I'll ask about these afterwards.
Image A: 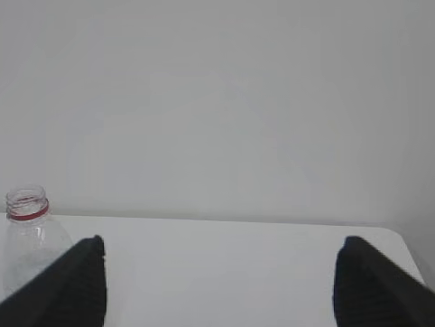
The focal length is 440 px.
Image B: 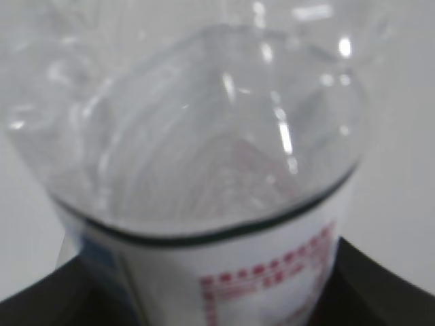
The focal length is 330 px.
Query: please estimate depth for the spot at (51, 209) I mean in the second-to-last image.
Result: about 30.0 in
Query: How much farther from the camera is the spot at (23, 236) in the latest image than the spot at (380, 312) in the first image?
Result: 11.5 in
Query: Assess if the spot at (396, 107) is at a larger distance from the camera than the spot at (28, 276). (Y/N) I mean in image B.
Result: N
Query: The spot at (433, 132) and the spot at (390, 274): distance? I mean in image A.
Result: about 23.8 in
